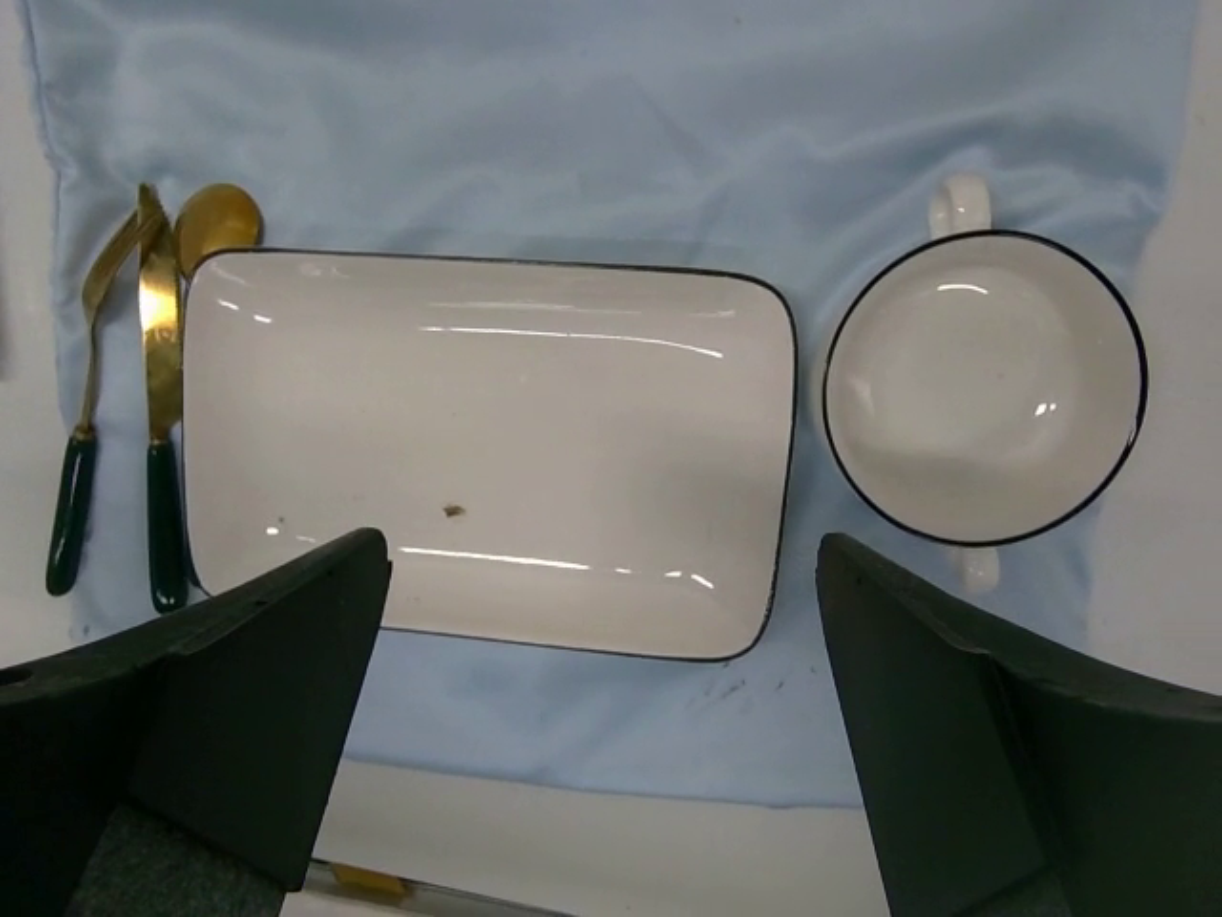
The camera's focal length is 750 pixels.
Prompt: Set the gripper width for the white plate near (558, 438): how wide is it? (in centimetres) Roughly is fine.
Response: 15 cm

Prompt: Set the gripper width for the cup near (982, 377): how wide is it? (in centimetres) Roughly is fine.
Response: 10 cm

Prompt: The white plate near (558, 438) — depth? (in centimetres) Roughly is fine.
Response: 31 cm

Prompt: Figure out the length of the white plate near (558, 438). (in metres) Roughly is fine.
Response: 0.25 m

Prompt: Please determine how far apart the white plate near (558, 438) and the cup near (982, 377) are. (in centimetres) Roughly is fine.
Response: 17 cm

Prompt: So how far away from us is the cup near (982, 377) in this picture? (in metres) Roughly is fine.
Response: 0.29 m

